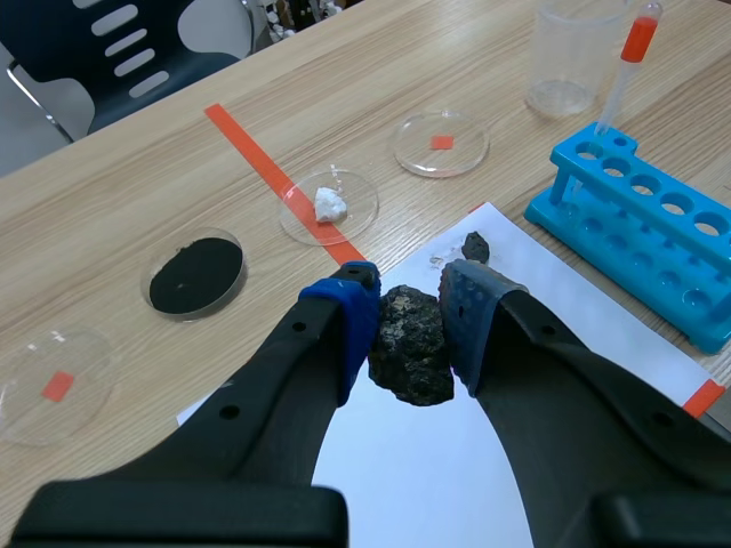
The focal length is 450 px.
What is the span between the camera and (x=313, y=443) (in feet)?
0.341

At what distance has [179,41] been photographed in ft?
3.615

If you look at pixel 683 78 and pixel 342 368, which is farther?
pixel 683 78

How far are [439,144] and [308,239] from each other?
16.1 centimetres

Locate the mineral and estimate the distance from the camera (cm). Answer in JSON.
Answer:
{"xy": [411, 359], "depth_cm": 13.4}

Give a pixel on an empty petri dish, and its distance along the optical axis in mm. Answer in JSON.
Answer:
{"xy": [56, 381], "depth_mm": 343}

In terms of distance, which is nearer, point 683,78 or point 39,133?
point 683,78

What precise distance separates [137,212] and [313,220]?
0.181 metres

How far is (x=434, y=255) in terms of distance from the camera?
14.37 inches

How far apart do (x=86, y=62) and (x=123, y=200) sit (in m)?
0.737

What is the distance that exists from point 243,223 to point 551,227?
0.868ft

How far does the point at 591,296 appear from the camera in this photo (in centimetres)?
32.8

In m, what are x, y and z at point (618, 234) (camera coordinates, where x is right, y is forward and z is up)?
(0.186, 0.333, 0.036)

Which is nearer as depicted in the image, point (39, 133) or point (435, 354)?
point (435, 354)

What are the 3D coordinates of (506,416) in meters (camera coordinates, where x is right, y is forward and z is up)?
(0.033, 0.109, -0.033)

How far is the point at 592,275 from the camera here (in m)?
0.337

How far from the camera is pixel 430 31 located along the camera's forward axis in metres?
0.553

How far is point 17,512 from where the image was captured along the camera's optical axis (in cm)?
29.2

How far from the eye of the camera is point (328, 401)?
112 millimetres
